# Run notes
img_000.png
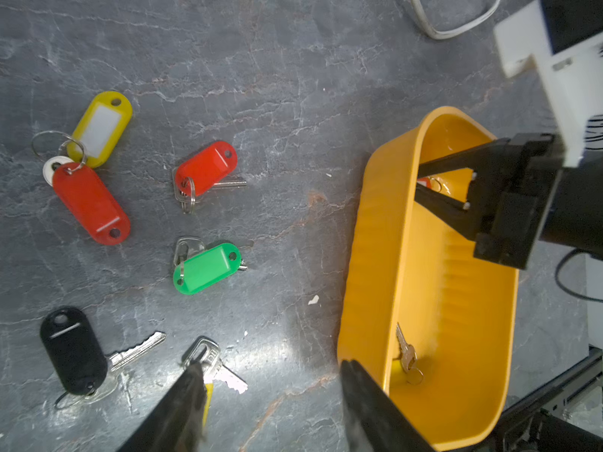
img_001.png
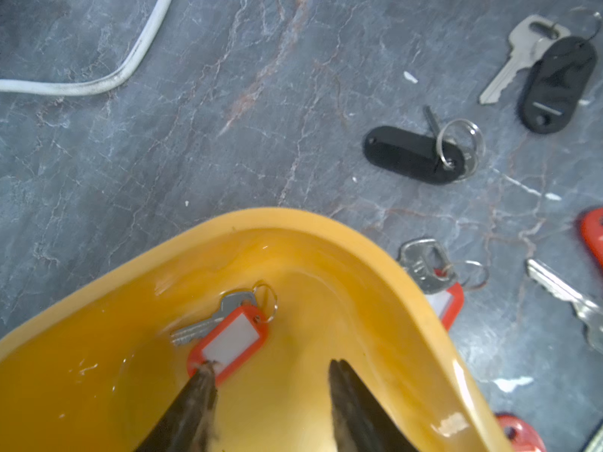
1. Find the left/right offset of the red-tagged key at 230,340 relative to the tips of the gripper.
left 2.2 cm
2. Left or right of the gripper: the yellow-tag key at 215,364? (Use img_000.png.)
left
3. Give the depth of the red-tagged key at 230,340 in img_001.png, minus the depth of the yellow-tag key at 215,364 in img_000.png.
-5.3 cm
